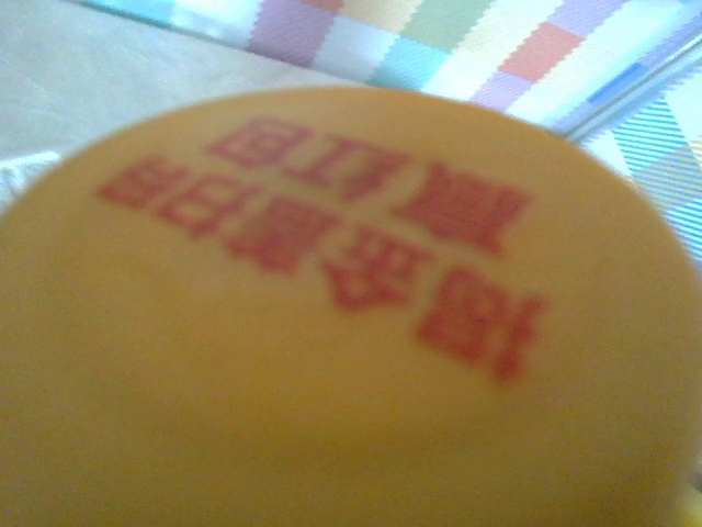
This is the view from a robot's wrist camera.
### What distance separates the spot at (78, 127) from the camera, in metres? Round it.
0.39

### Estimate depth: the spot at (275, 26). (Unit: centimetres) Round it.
51

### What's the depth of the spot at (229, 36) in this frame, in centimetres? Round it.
51

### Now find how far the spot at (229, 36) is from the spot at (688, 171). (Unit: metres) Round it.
0.68

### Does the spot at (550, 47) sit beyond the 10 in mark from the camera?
Yes.

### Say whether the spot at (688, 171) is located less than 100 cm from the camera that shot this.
Yes.

